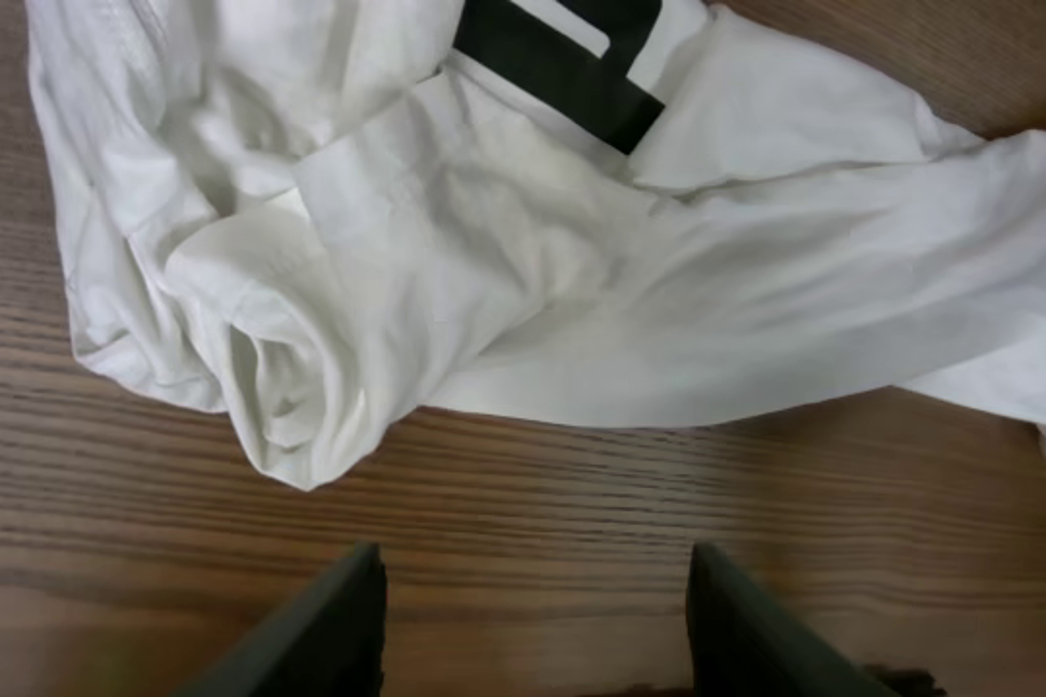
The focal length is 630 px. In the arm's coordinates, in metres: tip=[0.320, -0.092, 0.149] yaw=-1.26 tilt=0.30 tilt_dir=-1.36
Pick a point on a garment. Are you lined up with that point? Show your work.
Garment: at (370, 239)
Where the gripper would land: (435, 301)
Offset right in the picture ≈ -0.016 m
Offset up in the picture ≈ 0.022 m
Picture right, in the arm's axes = (cos(yaw), sin(yaw)) = (cos(-1.26), sin(-1.26)) = (0.306, -0.952)
Picture up, in the arm's axes = (-sin(yaw), cos(yaw)) = (0.952, 0.306)
Move = offset right × picture right + offset up × picture up = -0.016 × (0.306, -0.952) + 0.022 × (0.952, 0.306) = (0.016, 0.022) m
New position = tip + move = (0.320, -0.092) + (0.016, 0.022) = (0.336, -0.070) m
Length of the move = √(0.016² + 0.022²) = 0.027 m
Lined up (within 0.02 m)? 0.027 ≥ 0.02, so no
